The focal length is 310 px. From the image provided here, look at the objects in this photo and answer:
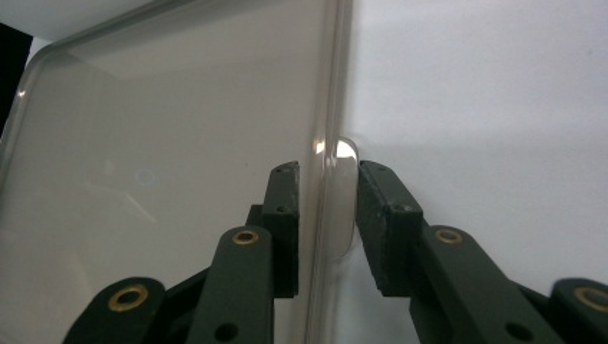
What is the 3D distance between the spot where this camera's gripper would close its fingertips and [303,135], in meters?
0.022

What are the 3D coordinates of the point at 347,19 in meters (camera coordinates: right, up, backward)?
(0.018, 0.062, -0.127)

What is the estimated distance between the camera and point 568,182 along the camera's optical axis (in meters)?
0.084

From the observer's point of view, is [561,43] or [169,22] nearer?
[561,43]

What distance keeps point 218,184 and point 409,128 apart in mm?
82

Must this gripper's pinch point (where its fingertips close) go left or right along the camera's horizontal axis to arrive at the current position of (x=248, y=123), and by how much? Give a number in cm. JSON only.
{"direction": "left", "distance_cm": 3.2}

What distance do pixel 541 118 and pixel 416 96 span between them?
0.121 feet

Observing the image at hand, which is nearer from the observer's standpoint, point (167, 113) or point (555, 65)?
point (555, 65)

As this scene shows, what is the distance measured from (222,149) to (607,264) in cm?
13.4

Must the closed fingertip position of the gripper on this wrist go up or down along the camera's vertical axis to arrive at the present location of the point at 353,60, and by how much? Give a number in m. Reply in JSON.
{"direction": "up", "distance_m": 0.051}

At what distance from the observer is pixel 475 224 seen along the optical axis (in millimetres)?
92

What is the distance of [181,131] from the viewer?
165 millimetres

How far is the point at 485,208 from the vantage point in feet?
0.301

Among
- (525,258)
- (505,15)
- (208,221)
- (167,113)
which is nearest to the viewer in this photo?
(525,258)

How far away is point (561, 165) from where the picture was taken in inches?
3.37

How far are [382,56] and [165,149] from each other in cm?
12.0

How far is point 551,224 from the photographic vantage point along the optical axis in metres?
0.084

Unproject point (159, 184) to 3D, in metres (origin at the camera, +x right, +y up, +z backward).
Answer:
(-0.076, -0.007, -0.166)

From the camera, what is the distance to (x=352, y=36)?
0.128 m

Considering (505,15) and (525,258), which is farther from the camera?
(505,15)

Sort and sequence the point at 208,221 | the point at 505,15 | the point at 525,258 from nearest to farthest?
the point at 525,258 < the point at 505,15 < the point at 208,221

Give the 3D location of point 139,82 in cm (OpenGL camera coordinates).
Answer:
(-10.2, 5.6, -19.3)

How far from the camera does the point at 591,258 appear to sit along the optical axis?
0.079 metres

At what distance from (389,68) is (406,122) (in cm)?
2.3

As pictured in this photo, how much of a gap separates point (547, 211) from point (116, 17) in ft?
0.865

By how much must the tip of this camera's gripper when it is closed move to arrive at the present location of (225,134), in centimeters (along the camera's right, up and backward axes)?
(-4.4, 2.4, -3.1)

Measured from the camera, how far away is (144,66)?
19.4cm
